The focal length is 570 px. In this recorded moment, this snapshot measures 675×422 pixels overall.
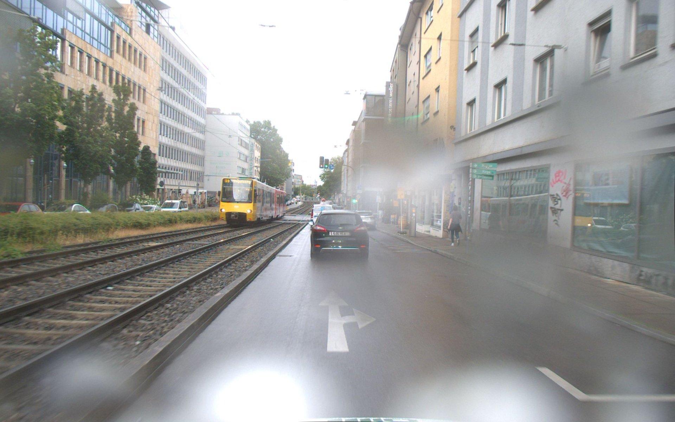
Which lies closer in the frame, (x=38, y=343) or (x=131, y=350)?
(x=131, y=350)

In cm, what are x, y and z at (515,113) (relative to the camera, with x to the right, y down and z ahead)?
(596, -312, 1964)

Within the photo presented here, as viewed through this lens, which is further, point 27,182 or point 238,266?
point 27,182

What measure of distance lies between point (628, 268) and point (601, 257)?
1.12m

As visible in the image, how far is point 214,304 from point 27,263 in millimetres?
7599

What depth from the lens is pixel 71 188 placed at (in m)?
45.3

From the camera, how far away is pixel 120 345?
6.45 m

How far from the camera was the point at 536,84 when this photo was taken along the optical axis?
18.1 m

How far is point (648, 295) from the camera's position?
10.00 meters

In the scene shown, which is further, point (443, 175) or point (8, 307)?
point (443, 175)

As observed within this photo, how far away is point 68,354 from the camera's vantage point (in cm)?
568

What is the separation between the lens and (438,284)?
12.2 m

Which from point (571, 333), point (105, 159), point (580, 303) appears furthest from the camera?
point (105, 159)

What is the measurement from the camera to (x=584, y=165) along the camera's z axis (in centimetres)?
1405

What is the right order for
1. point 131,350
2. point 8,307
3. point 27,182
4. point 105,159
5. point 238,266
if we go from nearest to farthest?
point 131,350
point 8,307
point 238,266
point 27,182
point 105,159

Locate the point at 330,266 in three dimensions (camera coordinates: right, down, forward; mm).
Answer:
(-353, 1542, 15650)

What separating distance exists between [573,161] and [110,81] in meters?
47.6

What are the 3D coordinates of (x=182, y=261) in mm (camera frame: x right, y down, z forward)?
(-4516, 1440, 16001)

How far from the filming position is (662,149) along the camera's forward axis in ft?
35.2

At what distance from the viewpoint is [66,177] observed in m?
44.1

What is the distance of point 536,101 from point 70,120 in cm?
3204

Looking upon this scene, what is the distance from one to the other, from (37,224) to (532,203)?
15.2 m

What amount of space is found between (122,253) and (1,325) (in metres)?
11.5
